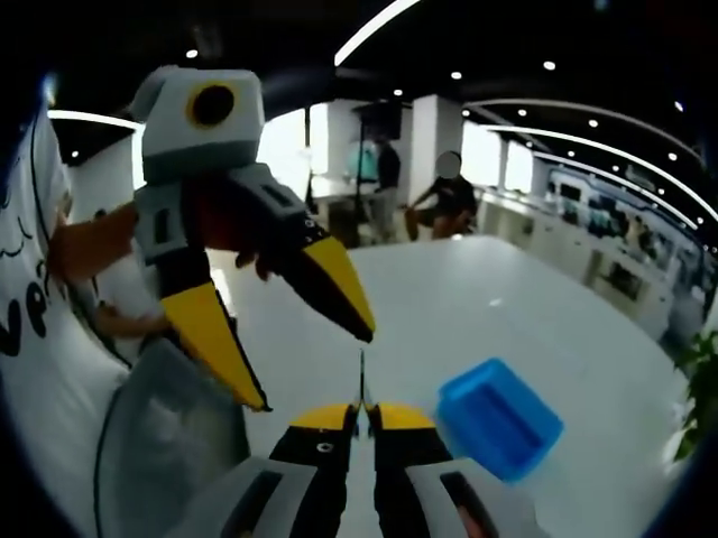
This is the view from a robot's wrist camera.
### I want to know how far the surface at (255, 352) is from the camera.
Depth: 39 cm.

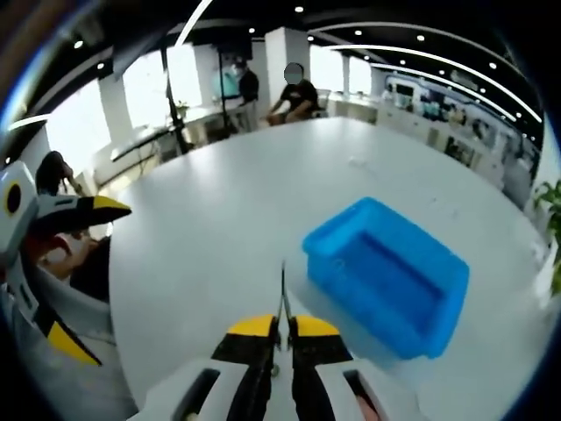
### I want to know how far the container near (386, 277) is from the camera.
Depth: 19 cm.

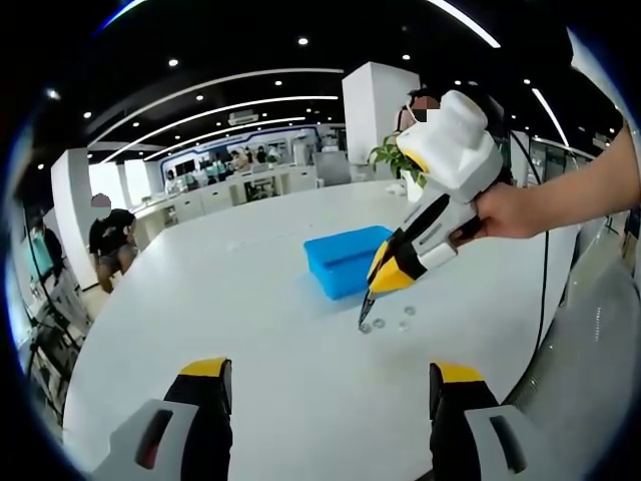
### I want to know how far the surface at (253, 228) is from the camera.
Depth: 65 cm.

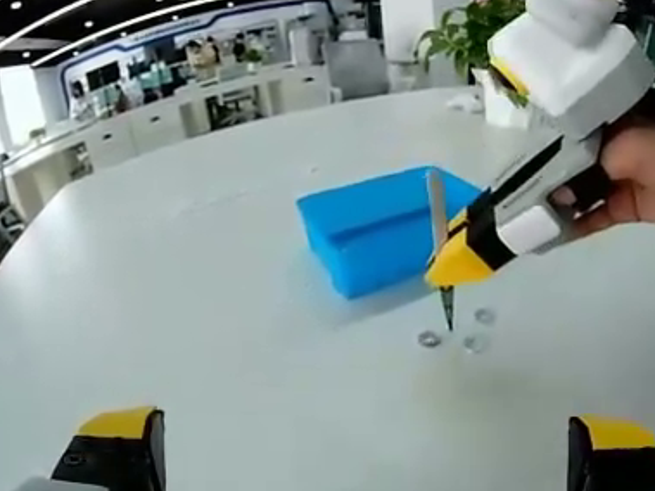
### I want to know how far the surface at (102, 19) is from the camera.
Depth: 394 cm.

